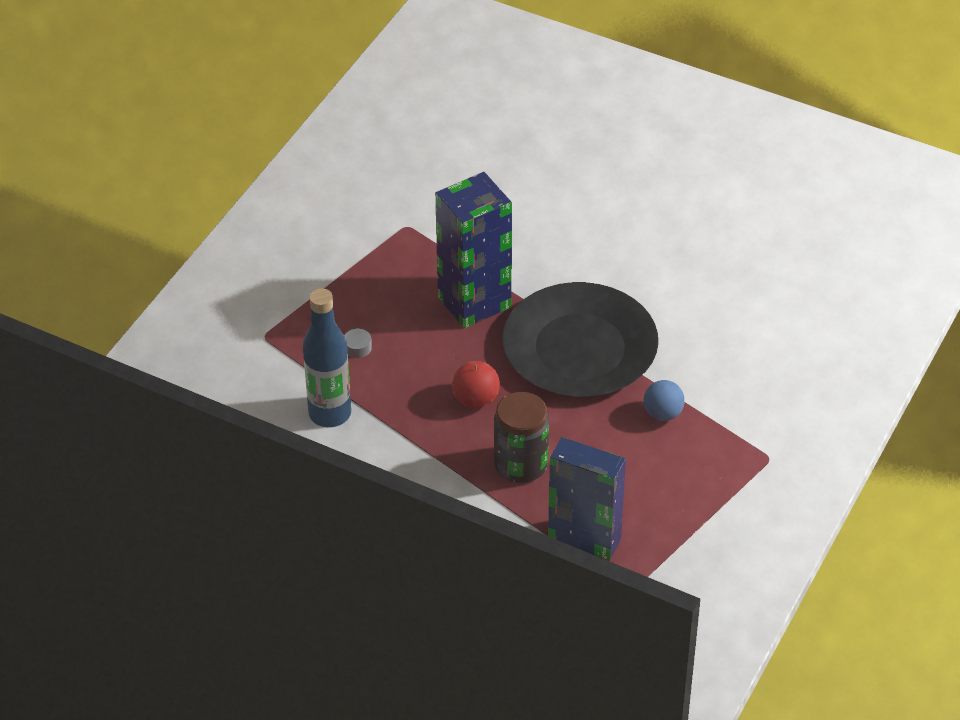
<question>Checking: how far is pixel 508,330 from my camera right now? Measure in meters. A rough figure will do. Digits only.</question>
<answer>3.5</answer>
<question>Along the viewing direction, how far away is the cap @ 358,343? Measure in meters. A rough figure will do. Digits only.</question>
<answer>3.5</answer>
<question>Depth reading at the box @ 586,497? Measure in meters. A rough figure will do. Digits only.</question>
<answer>3.2</answer>
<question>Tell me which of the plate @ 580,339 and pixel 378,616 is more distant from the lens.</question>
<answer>plate @ 580,339</answer>
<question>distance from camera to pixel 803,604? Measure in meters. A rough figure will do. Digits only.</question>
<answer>4.1</answer>
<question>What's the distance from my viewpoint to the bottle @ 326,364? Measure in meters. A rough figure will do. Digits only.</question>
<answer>3.3</answer>
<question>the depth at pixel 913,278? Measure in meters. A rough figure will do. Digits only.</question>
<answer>3.6</answer>
